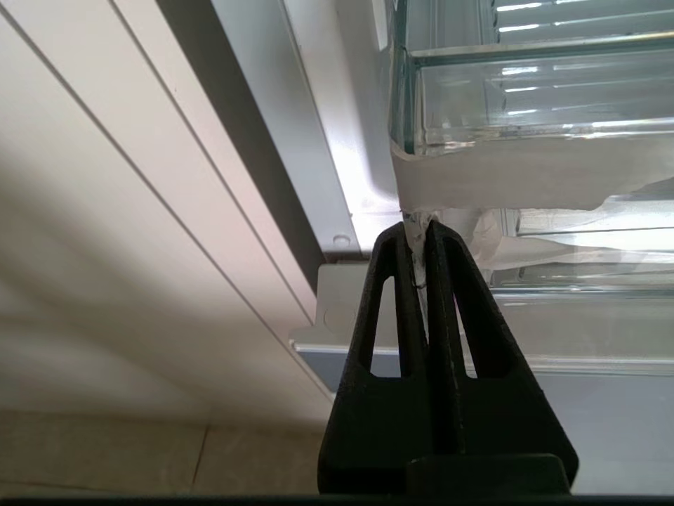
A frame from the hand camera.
How far off is the surface at (221, 461) from whoever took this picture? (in cm) Roughly is fine. Format: JSON -> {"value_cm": 104}
So how far is the surface at (158, 447) from the surface at (137, 458)? (in cm) Roughly is fine. Format: JSON -> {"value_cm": 5}
Out of the surface at (137, 458) and the surface at (141, 210), which one is the farther away? Format: JSON -> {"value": "surface at (137, 458)"}
Find how much deeper the surface at (158, 447) is than the surface at (100, 289) in this image. (in cm) Roughly is fine. Format: JSON -> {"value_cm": 58}
How far into the scene is the surface at (113, 164), counting from the camera? (in cm) Roughly is fine. Format: JSON -> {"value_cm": 32}
What is the distance between the camera and the surface at (98, 173)? (in cm) Roughly is fine. Format: JSON -> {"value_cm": 33}
I want to know how far the surface at (100, 289) is from the surface at (141, 210). (in cm) Roughly is fine. Format: JSON -> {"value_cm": 20}
